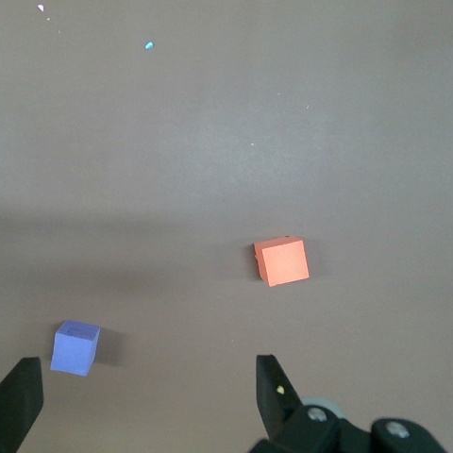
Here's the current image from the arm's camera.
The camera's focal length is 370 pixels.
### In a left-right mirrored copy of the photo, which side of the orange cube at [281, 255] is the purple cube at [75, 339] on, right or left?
Right

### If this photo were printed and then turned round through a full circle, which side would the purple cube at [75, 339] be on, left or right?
Left

